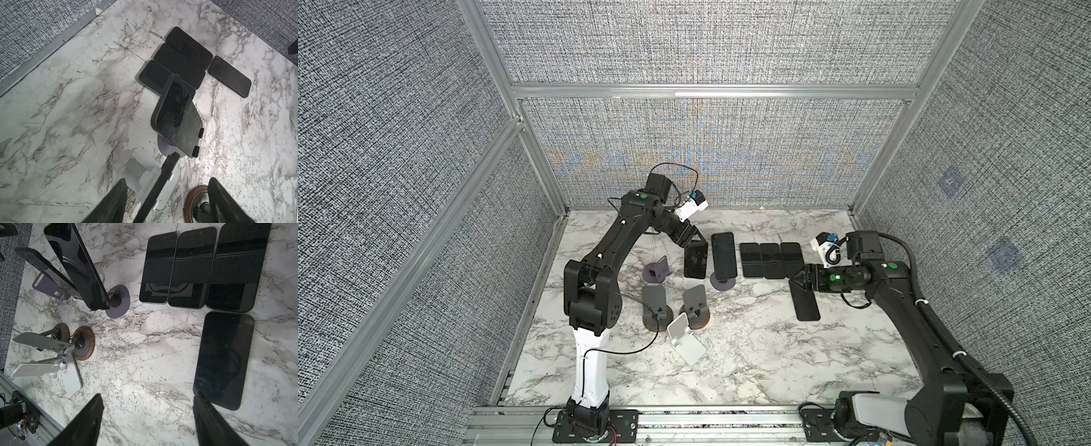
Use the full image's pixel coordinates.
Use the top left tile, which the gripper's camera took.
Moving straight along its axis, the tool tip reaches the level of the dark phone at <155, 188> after 0.3 inches.
